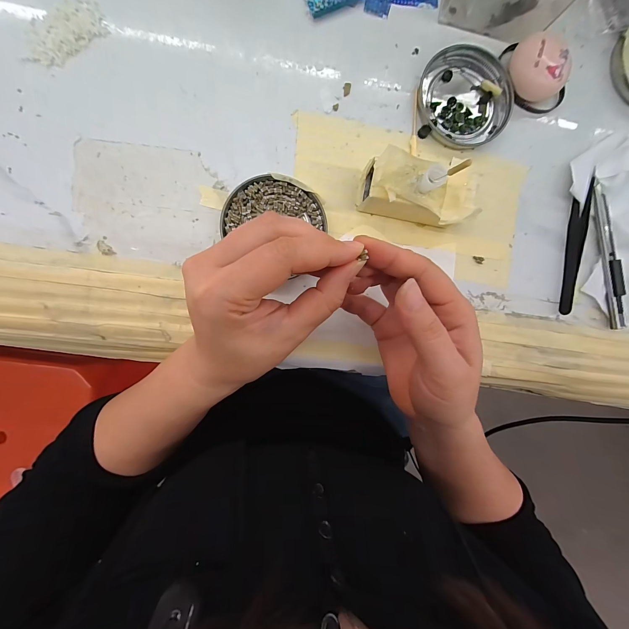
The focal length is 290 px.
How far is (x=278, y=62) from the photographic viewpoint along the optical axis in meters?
0.227

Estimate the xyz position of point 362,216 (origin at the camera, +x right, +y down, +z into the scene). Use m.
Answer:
(0.040, -0.081, 0.236)

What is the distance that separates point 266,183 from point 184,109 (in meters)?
0.084

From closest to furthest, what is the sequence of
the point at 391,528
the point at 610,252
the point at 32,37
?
1. the point at 391,528
2. the point at 32,37
3. the point at 610,252

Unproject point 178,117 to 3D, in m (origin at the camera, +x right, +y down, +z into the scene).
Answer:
(-0.105, -0.152, 0.221)

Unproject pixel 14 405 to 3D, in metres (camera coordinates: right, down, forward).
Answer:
(-0.510, 0.155, 0.487)

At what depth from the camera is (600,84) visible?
25.4 cm

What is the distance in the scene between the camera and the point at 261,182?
0.221 m

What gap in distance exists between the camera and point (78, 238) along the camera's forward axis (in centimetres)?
21.6

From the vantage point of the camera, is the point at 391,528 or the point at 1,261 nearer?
the point at 391,528

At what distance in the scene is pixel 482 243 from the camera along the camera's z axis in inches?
9.71

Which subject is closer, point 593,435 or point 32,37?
point 32,37

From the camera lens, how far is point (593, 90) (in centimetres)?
25.4

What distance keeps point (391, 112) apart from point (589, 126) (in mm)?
179

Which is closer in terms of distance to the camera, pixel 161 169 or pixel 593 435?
pixel 161 169

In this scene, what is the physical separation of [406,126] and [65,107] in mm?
263

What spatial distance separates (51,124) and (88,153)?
31mm

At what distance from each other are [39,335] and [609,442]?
5.859 ft

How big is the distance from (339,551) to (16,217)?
31.9cm

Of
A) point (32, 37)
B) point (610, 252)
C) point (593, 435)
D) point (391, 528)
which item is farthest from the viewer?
point (593, 435)

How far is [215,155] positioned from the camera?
225 mm

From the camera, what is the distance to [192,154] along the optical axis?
0.730 feet

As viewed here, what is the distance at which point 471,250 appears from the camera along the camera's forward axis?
24.6 cm
